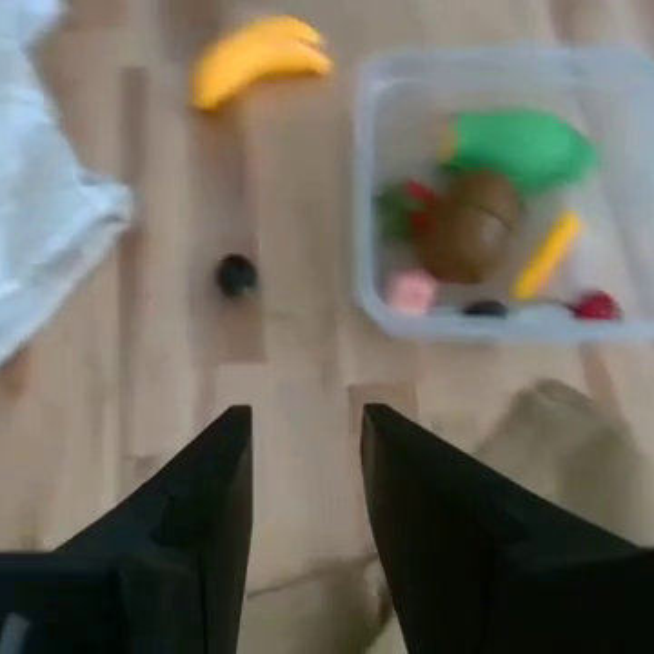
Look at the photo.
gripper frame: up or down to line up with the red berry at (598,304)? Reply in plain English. In the gripper's own frame, the vertical direction toward the red berry at (598,304) is down.
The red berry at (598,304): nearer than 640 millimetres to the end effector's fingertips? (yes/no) yes
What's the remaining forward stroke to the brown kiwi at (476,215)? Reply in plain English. The gripper's remaining advance to be level with the brown kiwi at (476,215) is 0.217 metres.
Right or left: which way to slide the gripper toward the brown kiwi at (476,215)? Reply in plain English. In the photo, the brown kiwi at (476,215) is found to the right of the gripper.
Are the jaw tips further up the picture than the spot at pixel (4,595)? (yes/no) Yes.
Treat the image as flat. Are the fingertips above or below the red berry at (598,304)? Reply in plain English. The fingertips appear below the red berry at (598,304) in the image.
